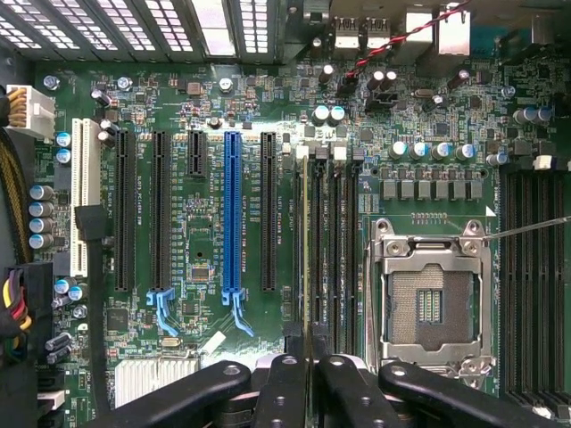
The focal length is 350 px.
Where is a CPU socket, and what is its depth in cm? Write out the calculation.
Location: (431, 308)
Opposite edges: (371, 305), (491, 300)
Apparent span = √((491 - 371)² + (305 - 300)²) = 120 px
True span ≈ 7.3 cm
Depth = focal length × true span / apparent span = 350 × 7.3 / 120 = 21.3 cm
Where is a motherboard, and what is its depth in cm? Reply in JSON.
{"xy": [270, 198], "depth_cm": 20.2}
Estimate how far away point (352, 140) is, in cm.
20.8
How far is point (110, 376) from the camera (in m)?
0.200
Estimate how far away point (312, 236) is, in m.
0.204
